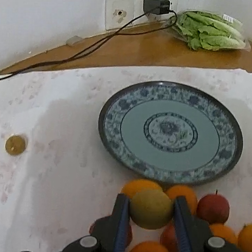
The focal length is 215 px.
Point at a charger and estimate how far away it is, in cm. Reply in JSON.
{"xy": [156, 5], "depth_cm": 47.1}
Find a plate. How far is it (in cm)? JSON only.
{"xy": [123, 103], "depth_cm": 28.0}
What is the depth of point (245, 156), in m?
0.253
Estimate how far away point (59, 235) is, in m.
0.169
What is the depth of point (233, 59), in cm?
46.2
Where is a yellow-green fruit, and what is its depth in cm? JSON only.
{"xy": [151, 209], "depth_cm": 10.9}
